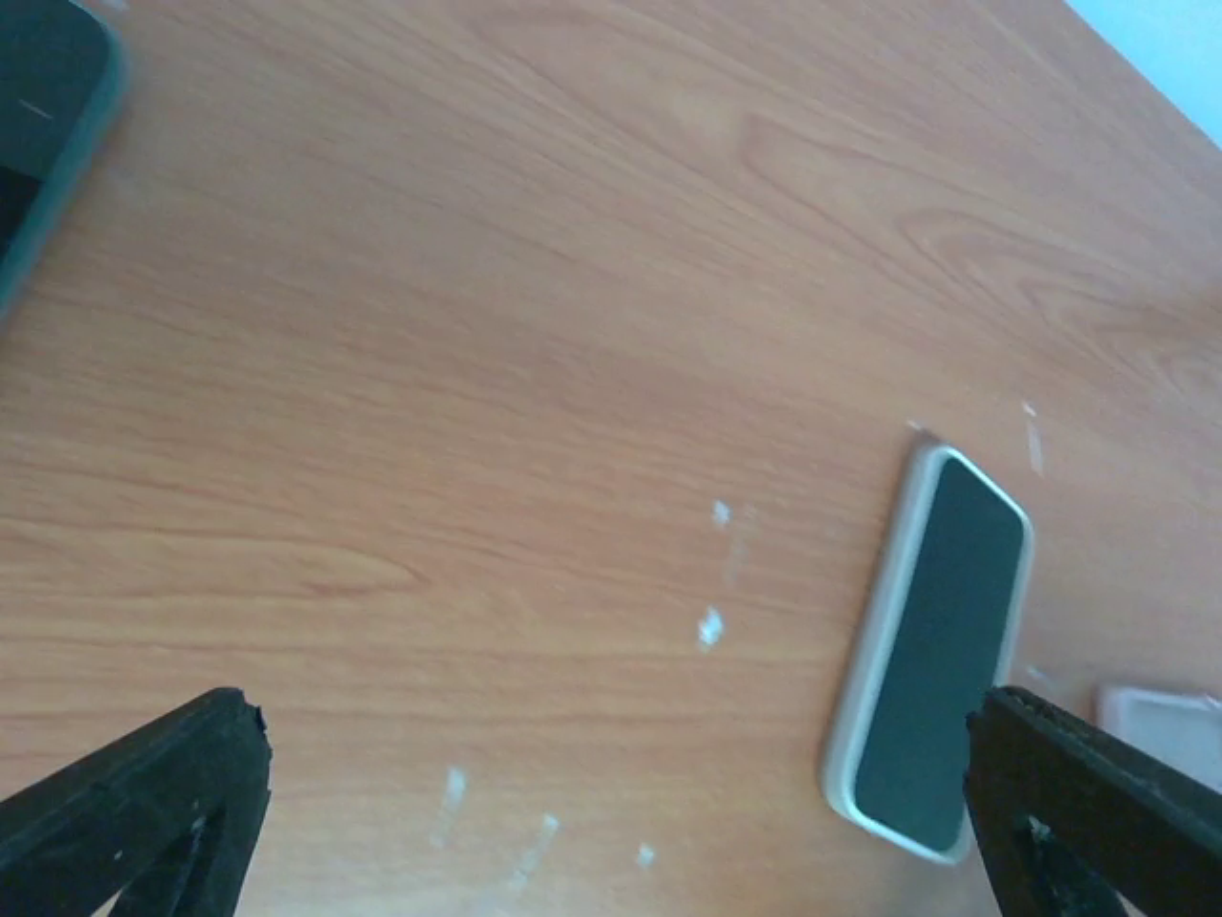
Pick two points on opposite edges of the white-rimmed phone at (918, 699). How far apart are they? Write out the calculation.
Real size ~ 15.1 cm
Edge pixels: (888, 838), (970, 463)
Size in pixels = sqrt((970 - 888)**2 + (838 - 463)**2) = 384 px
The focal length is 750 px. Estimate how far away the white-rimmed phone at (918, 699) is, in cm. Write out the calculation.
Depth = focal length * real size / size in pixels = 750 * 15.1 / 384 = 29.5 cm
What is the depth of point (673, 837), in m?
0.230
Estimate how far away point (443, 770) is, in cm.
19.6
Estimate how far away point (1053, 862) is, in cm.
7.9
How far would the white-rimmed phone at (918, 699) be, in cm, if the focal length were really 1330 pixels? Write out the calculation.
Depth = focal length * real size / size in pixels = 1330 * 15.1 / 384 = 52.3 cm
